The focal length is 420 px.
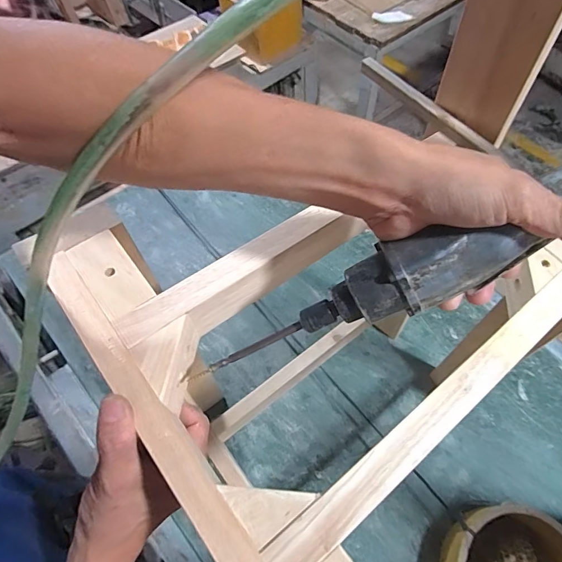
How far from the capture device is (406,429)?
11.10 inches

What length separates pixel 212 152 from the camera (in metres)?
0.245

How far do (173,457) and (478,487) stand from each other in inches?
27.21

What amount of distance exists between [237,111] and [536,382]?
88.1 centimetres

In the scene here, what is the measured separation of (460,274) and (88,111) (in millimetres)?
233

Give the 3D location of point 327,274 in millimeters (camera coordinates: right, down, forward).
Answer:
(117, -15, 1000)

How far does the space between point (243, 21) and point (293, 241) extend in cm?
19.7

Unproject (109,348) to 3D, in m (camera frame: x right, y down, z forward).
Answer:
(-0.124, 0.050, 0.322)

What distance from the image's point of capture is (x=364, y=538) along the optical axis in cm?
73.1

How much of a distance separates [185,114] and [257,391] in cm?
51.6

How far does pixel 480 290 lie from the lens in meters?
0.284

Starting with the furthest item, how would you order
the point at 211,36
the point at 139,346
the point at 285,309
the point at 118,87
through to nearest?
the point at 285,309
the point at 139,346
the point at 118,87
the point at 211,36

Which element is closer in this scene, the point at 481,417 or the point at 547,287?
the point at 547,287

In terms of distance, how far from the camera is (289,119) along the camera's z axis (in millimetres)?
240

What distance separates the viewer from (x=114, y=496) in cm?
29.3

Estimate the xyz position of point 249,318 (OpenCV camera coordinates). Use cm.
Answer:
(-6.4, 8.4, 94.7)

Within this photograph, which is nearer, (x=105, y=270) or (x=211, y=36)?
(x=211, y=36)

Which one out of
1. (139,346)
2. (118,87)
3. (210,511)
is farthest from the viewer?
(139,346)

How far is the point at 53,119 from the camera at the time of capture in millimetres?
240

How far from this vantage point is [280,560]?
248 mm

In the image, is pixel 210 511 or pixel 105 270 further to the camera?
pixel 105 270

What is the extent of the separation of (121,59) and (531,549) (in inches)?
35.32

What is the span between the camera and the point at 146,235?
1.104 metres
